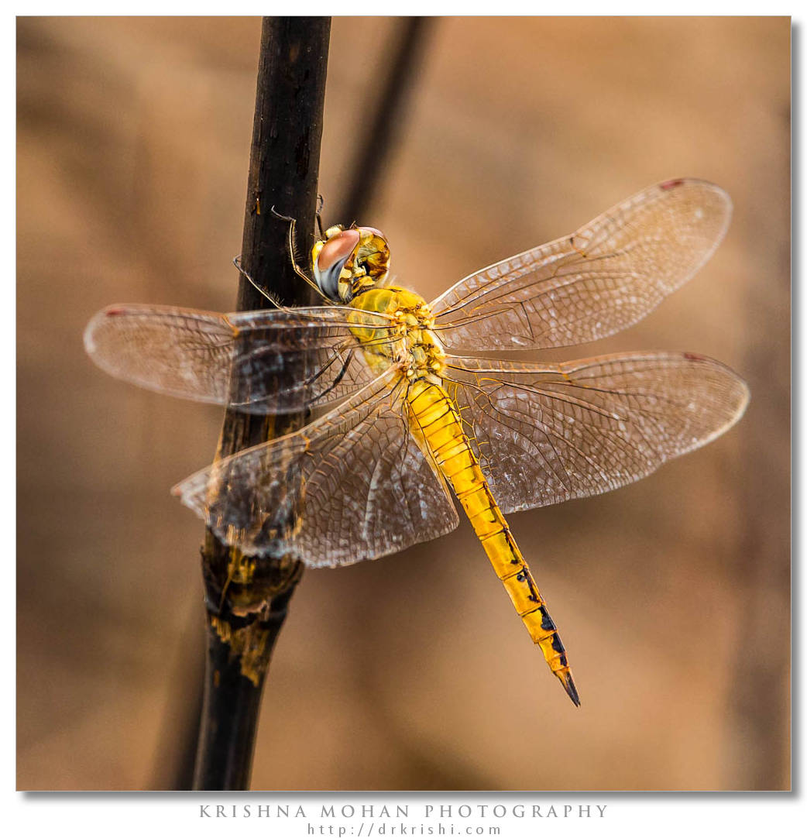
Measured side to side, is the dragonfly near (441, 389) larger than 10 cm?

no

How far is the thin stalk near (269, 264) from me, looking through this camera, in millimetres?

104 mm

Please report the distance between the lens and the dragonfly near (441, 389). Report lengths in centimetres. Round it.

12 cm

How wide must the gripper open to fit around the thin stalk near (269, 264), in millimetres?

7 mm

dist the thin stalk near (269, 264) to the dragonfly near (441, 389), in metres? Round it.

0.03 m

